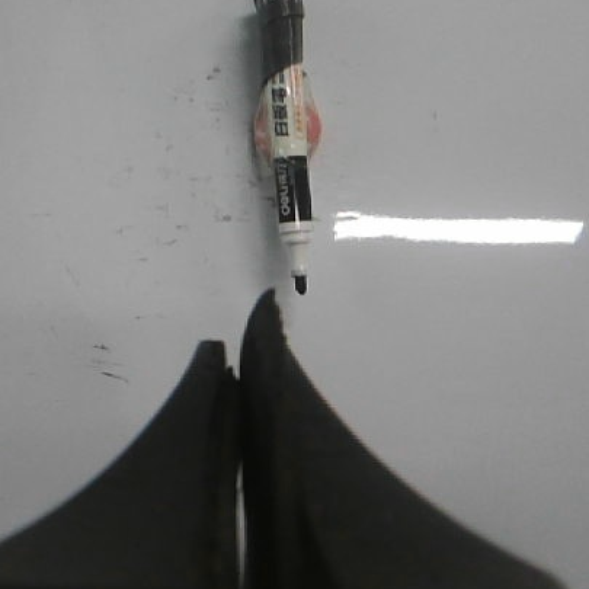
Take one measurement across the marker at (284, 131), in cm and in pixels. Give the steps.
Real span ≈ 3.0 cm
Edges: (252, 131), (320, 131)
Span in pixels = 320 - 252 = 68 px
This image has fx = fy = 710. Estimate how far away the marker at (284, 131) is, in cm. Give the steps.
Distance from the camera = focal length * real span / span in pixels = 710 * 3.0 / 68 = 31.3 cm
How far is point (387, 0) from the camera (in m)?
0.33
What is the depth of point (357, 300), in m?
0.32
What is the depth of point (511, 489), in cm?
31.0
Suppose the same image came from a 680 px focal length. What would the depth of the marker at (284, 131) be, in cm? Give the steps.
Distance from the camera = focal length * real span / span in pixels = 680 * 3.0 / 68 = 30.0 cm
